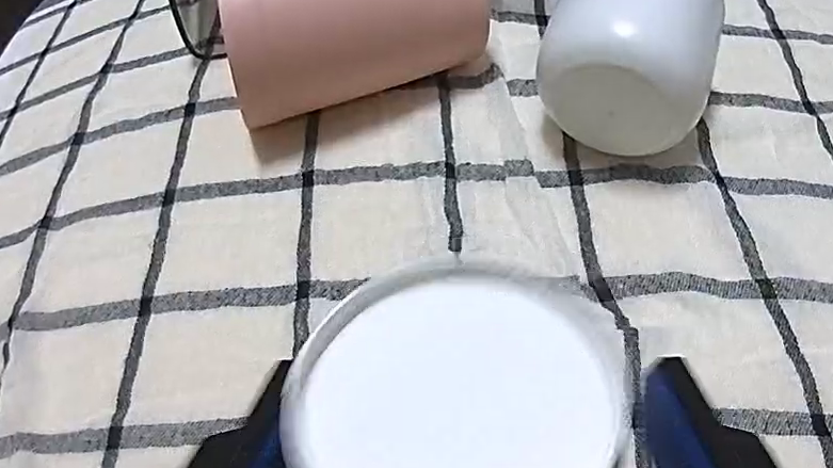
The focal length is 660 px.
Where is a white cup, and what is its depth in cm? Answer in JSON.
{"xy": [631, 36], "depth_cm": 21.0}
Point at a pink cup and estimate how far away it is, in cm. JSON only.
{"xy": [323, 21], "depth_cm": 23.1}
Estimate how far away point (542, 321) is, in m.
0.10
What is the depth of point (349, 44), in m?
0.24
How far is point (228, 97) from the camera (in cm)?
28.3
